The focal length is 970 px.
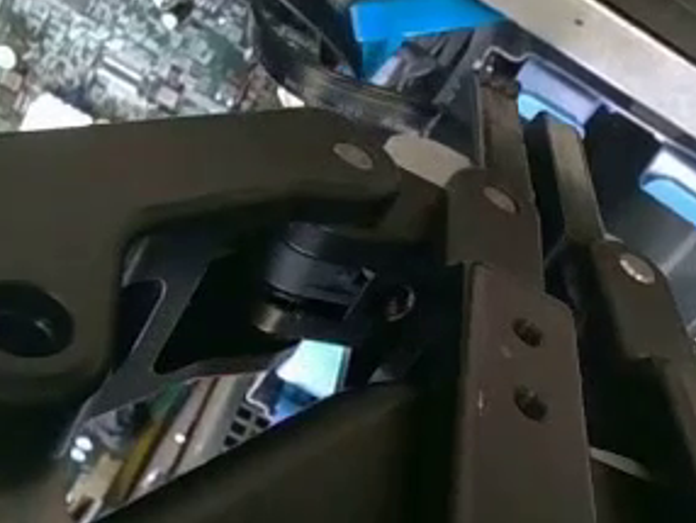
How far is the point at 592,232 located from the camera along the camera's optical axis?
0.137m

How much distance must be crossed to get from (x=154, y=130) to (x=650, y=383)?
0.190 feet

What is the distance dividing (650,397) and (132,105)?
29.3 cm

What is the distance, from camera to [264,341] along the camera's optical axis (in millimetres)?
109

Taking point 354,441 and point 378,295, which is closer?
point 354,441

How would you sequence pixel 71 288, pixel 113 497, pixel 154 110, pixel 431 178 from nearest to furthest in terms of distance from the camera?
pixel 71 288 < pixel 431 178 < pixel 154 110 < pixel 113 497

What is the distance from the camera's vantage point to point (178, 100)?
356mm

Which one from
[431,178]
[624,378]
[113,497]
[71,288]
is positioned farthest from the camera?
[113,497]

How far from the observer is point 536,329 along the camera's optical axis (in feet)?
0.314

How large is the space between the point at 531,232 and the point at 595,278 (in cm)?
1.1

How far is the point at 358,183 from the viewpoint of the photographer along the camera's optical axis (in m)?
0.114

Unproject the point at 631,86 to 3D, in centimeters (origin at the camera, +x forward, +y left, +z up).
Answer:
(16.1, -4.9, 3.0)

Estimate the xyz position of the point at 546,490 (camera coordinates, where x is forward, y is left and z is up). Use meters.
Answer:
(0.077, -0.016, -0.018)

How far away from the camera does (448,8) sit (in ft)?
0.549

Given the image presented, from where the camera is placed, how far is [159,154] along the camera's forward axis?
0.098 meters

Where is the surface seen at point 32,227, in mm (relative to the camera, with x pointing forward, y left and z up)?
(82, 25, 3)

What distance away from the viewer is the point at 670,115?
0.163 metres

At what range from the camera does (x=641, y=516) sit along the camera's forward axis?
3.47 inches

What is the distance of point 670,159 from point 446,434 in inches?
4.69

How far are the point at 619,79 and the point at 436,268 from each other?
0.233 ft

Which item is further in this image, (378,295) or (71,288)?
(378,295)

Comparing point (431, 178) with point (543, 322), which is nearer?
point (543, 322)

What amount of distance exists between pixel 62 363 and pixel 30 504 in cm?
1.1
